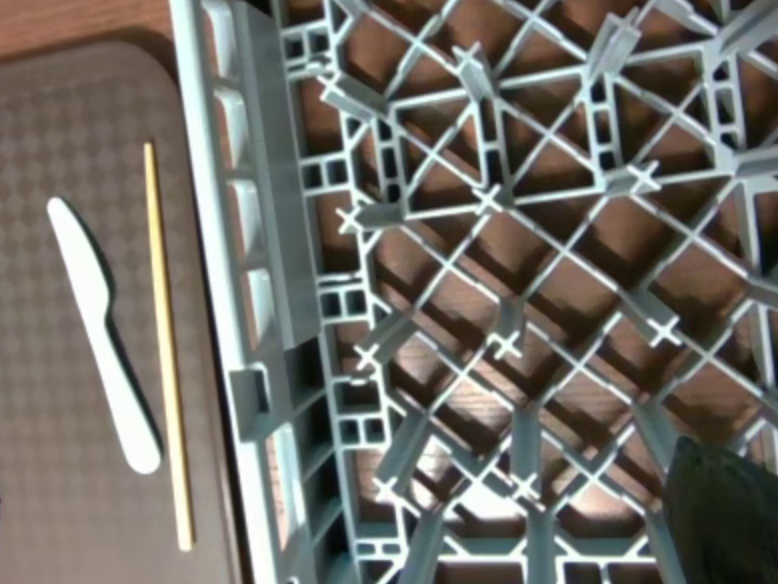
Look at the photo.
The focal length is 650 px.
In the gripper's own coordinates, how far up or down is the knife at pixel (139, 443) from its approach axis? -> 7.4 inches down.
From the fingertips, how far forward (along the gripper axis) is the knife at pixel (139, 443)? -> 9.2 inches.
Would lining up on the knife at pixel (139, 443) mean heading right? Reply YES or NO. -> NO.
